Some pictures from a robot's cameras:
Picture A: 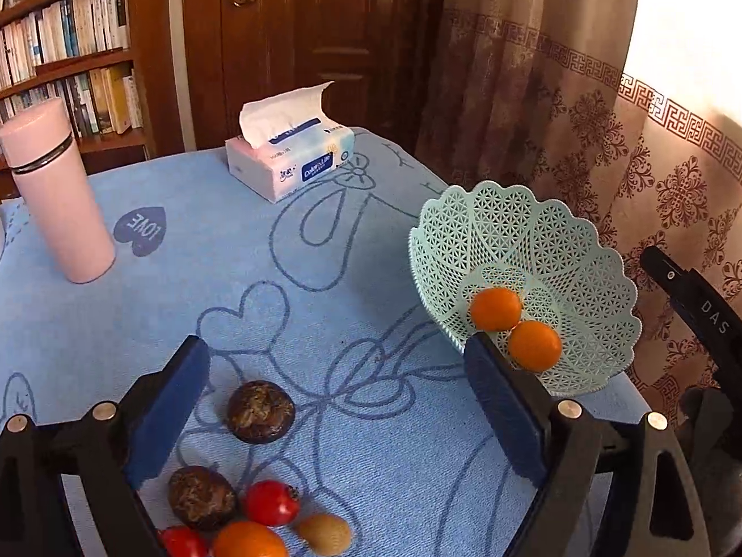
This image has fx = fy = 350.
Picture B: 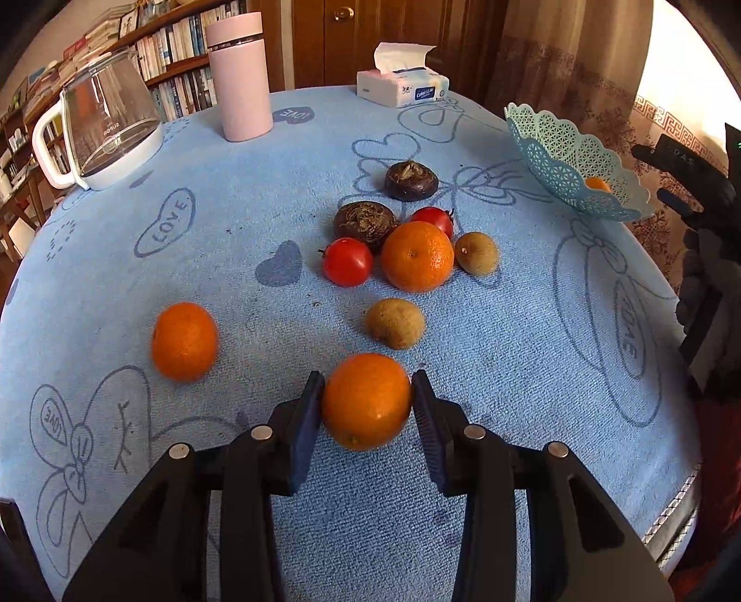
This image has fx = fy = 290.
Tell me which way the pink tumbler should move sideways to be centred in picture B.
Right.
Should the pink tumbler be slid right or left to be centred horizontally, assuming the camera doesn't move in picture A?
Right.
